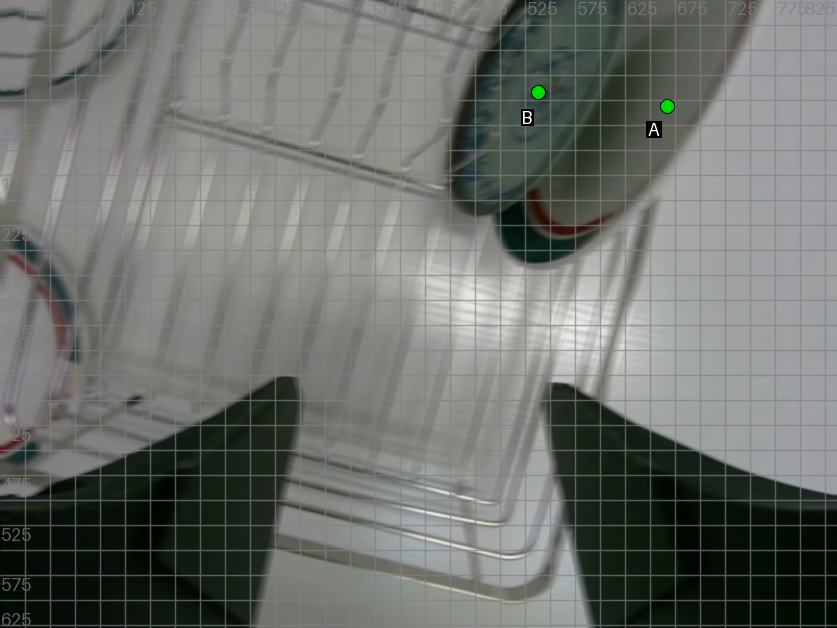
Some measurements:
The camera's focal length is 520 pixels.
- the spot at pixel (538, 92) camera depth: 279 millimetres
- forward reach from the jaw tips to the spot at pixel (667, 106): 114 millimetres
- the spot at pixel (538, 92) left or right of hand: Right
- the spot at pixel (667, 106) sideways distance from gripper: 99 millimetres to the right
